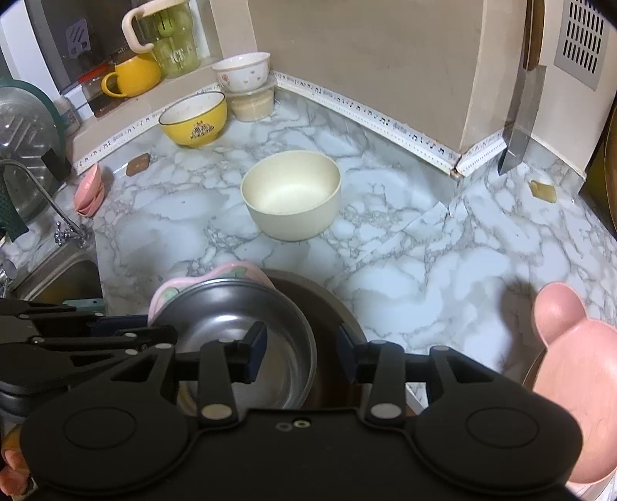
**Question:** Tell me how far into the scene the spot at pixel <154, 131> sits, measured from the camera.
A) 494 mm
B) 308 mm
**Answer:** A

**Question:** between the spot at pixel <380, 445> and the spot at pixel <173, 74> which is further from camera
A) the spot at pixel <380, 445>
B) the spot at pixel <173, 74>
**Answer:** B

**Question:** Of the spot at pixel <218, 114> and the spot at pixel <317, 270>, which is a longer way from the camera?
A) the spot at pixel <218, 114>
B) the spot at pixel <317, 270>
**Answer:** A

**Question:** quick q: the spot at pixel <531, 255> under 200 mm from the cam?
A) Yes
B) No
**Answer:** B

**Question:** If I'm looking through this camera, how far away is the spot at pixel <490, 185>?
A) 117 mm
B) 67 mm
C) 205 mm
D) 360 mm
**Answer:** D

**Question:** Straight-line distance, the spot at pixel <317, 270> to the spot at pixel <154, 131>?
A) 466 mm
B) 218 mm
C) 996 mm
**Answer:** A

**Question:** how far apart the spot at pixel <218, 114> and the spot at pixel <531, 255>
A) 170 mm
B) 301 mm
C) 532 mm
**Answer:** C

